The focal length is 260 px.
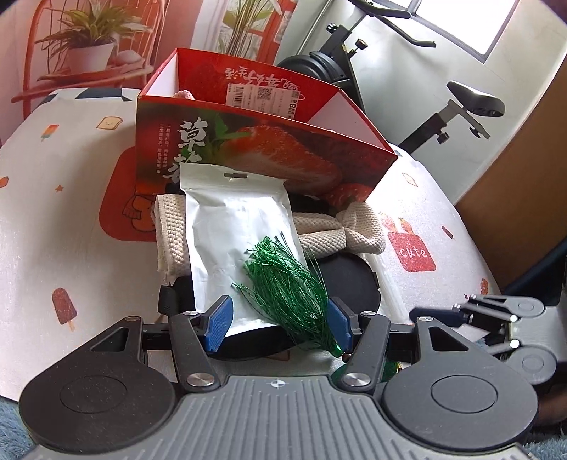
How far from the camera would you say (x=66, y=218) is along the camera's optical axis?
0.758 ft

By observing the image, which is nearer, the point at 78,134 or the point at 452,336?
the point at 452,336

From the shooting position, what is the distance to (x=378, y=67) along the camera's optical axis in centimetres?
112.0

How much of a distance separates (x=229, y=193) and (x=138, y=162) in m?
0.118

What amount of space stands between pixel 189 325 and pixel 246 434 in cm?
5.5

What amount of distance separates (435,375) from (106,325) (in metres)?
0.243

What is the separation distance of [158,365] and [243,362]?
76 millimetres

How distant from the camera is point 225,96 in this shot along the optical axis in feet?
1.360

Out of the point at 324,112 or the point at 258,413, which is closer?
the point at 258,413

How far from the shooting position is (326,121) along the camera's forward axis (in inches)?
17.59

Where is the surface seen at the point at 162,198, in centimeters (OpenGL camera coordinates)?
(-10.2, 3.5, -21.2)

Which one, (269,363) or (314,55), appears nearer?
(269,363)

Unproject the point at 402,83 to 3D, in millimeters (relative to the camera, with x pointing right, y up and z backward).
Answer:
(622, 793, -1067)

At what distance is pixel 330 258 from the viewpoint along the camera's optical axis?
28.6cm

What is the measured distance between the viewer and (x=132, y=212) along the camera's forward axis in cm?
27.2

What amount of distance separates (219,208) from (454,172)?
50.06 inches

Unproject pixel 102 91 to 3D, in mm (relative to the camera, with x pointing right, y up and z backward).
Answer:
(-395, 331, -422)

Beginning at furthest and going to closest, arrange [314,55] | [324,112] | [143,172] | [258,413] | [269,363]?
[314,55], [324,112], [143,172], [269,363], [258,413]

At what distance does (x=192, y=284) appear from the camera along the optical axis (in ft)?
0.651

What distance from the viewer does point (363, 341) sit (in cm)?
7.9

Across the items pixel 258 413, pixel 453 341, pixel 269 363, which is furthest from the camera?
pixel 269 363

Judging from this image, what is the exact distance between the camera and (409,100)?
42.36 inches

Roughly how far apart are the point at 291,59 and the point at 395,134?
67.1cm
